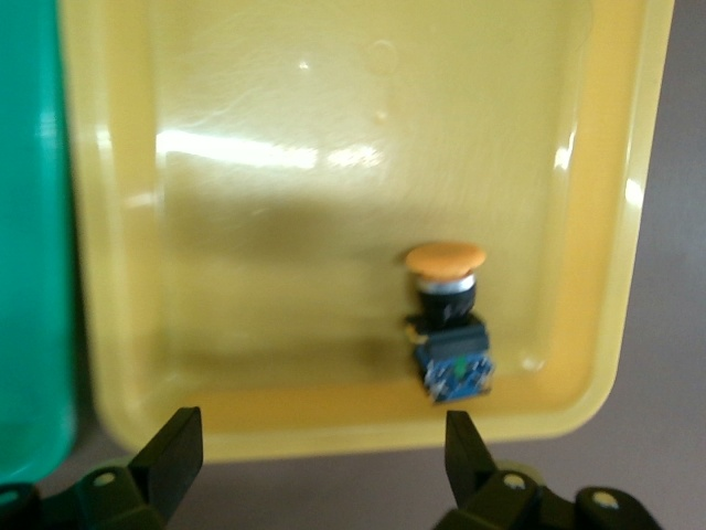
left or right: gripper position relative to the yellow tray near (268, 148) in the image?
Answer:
Right
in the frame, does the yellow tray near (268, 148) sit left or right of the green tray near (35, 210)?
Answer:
Right
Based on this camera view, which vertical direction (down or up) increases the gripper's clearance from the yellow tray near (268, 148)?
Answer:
Down
